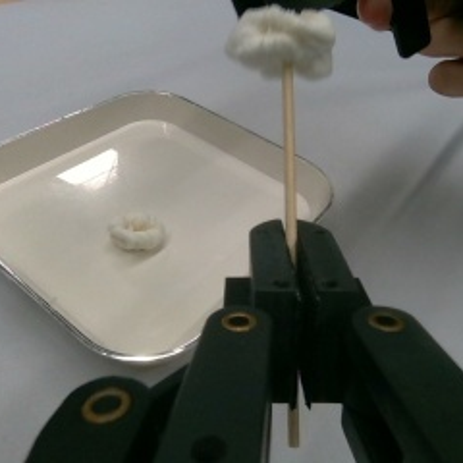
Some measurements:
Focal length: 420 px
**Question:** If I poke the tray located at (145, 155) on its right side, will it slide toward the centre of the photo?
**Answer:** No

**Question:** Someone sees this photo directly on a screen. Which half, left or right, should they look at to find the white puff located at (136, 228)?
**Answer:** Left

**Question:** If the robot was trying to centre the white puff located at (136, 228), did its aim overshoot to the right?
**Answer:** Yes

